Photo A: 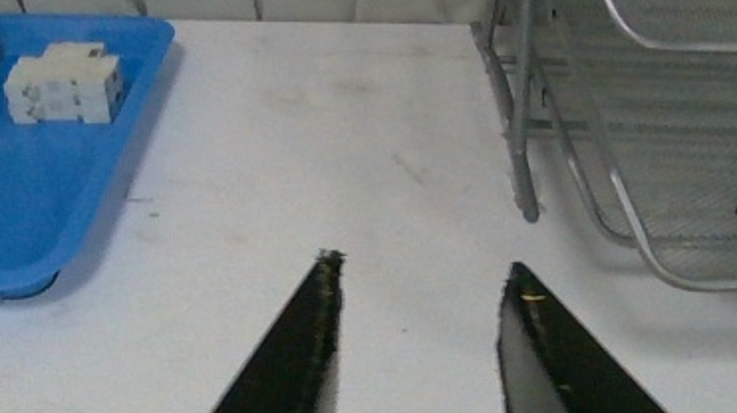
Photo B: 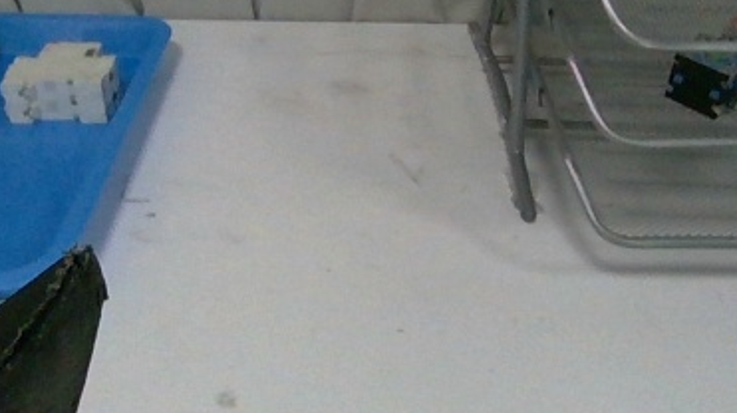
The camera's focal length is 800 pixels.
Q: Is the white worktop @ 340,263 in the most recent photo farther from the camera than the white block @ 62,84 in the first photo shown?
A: No
